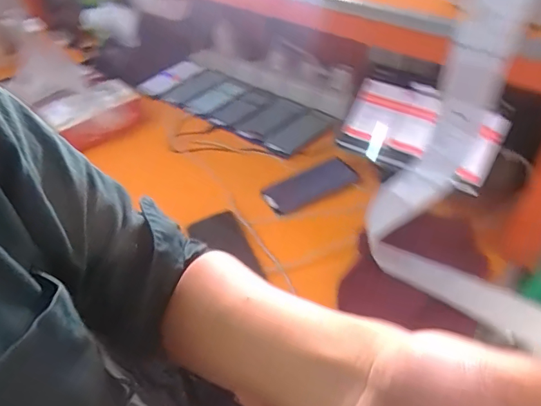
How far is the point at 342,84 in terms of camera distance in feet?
2.990

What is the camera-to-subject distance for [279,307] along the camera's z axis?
27.3 cm

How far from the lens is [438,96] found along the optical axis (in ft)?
2.437

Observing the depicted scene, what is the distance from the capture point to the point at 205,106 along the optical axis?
1.011 m

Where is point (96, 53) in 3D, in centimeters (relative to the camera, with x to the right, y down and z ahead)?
(-45.4, -38.9, 117.5)

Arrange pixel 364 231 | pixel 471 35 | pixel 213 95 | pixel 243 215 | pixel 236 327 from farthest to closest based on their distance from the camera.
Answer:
pixel 213 95
pixel 243 215
pixel 364 231
pixel 471 35
pixel 236 327

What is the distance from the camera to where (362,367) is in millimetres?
192

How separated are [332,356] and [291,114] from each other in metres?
0.808

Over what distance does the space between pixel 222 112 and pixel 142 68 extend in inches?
13.34

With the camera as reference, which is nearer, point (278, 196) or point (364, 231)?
point (364, 231)

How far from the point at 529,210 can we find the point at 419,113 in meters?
0.221

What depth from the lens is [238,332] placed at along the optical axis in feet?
0.897

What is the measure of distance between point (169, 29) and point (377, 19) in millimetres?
669

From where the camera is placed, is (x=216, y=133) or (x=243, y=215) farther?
(x=216, y=133)

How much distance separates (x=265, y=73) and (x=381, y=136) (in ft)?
1.174

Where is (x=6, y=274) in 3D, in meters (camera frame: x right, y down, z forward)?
(-0.125, 0.034, 0.214)

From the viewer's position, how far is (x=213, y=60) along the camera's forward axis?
1.083m

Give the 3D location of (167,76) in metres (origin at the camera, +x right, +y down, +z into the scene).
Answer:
(-0.249, -0.307, 1.094)

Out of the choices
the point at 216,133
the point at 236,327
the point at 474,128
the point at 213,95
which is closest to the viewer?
the point at 236,327

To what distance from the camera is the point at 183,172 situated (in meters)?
0.843

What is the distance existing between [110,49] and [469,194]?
0.930 meters

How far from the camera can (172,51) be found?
1.117 m

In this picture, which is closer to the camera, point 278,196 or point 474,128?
point 474,128
